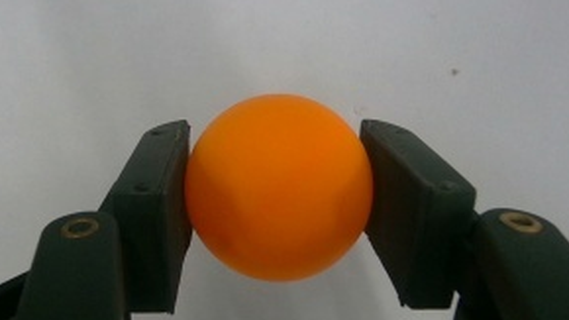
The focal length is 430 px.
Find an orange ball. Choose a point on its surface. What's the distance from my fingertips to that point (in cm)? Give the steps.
Where the fingertips would meet: at (278, 189), depth ≈ 11.2 cm
Orange ball: at (277, 177), depth ≈ 8.8 cm
Forward = object depth - fingertip depth = 8.8 - 11.2 = -2.4 cm
Right of the fingertips ≈ -0.2 cm
Down from the fingertips ≈ -0.4 cm
Straight-line distance = √(forward² + right² + down²) = √((-2.4)² + (-0.2)² + (-0.4)²) = 2.4 cm
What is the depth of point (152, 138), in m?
0.100
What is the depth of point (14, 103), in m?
0.174
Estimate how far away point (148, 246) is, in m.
0.078
